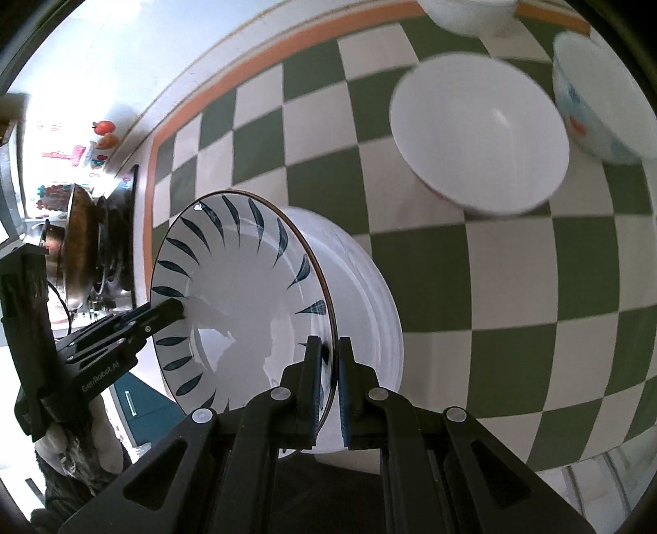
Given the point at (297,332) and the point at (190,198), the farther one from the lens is the point at (190,198).
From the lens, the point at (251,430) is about 6.1 centimetres away.
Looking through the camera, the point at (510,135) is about 12.1 centimetres away.
